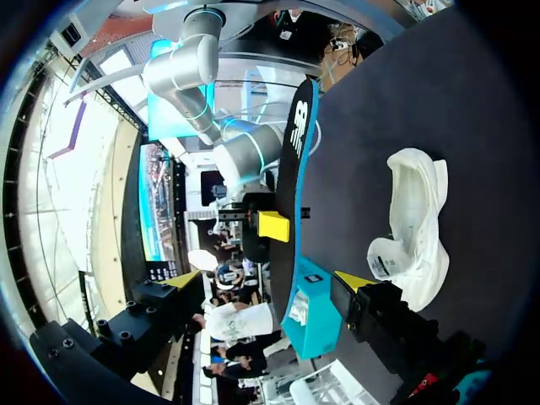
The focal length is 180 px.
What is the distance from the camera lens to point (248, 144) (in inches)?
14.75

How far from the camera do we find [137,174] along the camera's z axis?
17.573ft

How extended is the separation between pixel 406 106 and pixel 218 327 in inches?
75.15

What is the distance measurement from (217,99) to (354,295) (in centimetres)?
424.4

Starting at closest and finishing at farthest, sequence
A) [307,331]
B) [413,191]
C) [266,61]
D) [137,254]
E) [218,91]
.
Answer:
[413,191]
[307,331]
[266,61]
[218,91]
[137,254]

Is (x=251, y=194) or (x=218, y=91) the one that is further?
(x=218, y=91)

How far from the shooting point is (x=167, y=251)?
620.7cm

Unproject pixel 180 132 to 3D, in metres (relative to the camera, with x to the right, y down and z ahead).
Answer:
(-0.821, -0.685, 1.417)

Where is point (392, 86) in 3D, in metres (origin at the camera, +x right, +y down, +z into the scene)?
(0.280, -0.270, 0.258)

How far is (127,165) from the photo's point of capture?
4641 millimetres

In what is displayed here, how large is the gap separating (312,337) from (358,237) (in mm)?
348

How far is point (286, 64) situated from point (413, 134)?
187.7cm

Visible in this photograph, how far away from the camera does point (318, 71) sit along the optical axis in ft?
5.22

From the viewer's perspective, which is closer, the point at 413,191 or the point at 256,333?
the point at 413,191

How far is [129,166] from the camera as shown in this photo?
4.75 meters

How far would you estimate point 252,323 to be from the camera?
1.43m

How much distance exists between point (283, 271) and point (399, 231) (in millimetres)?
201

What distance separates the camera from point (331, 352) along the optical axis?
0.50 metres

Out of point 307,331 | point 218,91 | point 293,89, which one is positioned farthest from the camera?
point 218,91

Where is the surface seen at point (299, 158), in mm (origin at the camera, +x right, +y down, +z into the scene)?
(25, -40, 143)

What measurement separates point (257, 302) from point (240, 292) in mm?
272

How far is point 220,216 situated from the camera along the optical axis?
9.51 inches

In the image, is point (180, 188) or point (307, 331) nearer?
point (307, 331)
